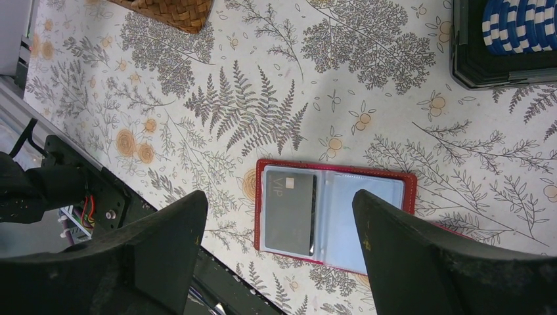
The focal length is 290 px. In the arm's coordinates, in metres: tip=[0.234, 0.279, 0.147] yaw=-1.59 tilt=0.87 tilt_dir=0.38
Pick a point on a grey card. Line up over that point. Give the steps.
Grey card: at (289, 186)
Spot straight below the gripper: (341, 166)
Error right in the image ≈ -0.051 m
Error up in the image ≈ -0.022 m
Image right, in the arm's axes = (cos(yaw), sin(yaw)) = (cos(-1.59), sin(-1.59)) = (-0.019, -1.000)
Image up, in the arm's axes = (-sin(yaw), cos(yaw)) = (1.000, -0.019)
Move = error right * image right + error up * image up = -0.051 * (-0.019, -1.000) + (-0.022) * (1.000, -0.019) = (-0.021, 0.051) m
New position = tip + move = (0.234, 0.279) + (-0.021, 0.051) = (0.213, 0.330) m
Length of the move = sqrt((-0.021)^2 + 0.051^2) = 0.055 m
Already lined up (within 0.02 m)? 0.055 >= 0.02, so no
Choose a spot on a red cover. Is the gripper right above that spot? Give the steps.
Red cover: at (406, 177)
Spot straight below the gripper: (341, 166)
Error right in the image ≈ 0.059 m
Error up in the image ≈ -0.008 m
Image right, in the arm's axes = (cos(yaw), sin(yaw)) = (cos(-1.59), sin(-1.59)) = (-0.019, -1.000)
Image up, in the arm's axes = (-sin(yaw), cos(yaw)) = (1.000, -0.019)
Move = error right * image right + error up * image up = 0.059 * (-0.019, -1.000) + (-0.008) * (1.000, -0.019) = (-0.009, -0.059) m
New position = tip + move = (0.234, 0.279) + (-0.009, -0.059) = (0.225, 0.220) m
Length of the move = sqrt((-0.009)^2 + (-0.059)^2) = 0.060 m
Lined up (within 0.02 m)? 0.060 >= 0.02, so no
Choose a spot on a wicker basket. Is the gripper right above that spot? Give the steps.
Wicker basket: at (182, 13)
Spot straight below the gripper: (341, 166)
Error right in the image ≈ -0.180 m
Error up in the image ≈ 0.169 m
Image right, in the arm's axes = (cos(yaw), sin(yaw)) = (cos(-1.59), sin(-1.59)) = (-0.019, -1.000)
Image up, in the arm's axes = (-sin(yaw), cos(yaw)) = (1.000, -0.019)
Move = error right * image right + error up * image up = -0.180 * (-0.019, -1.000) + 0.169 * (1.000, -0.019) = (0.172, 0.177) m
New position = tip + move = (0.234, 0.279) + (0.172, 0.177) = (0.406, 0.456) m
Length of the move = sqrt(0.172^2 + 0.177^2) = 0.247 m
Lined up (within 0.02 m)? 0.247 >= 0.02, so no
